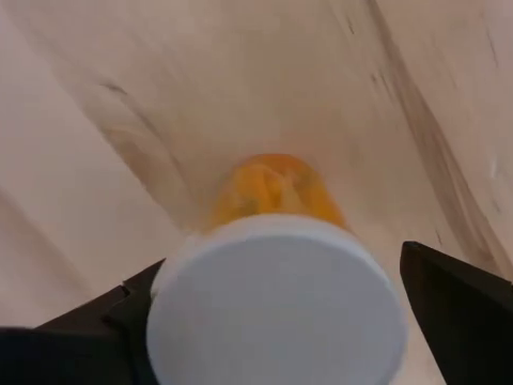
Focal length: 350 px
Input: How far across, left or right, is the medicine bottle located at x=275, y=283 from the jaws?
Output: 11 mm left, roughly.
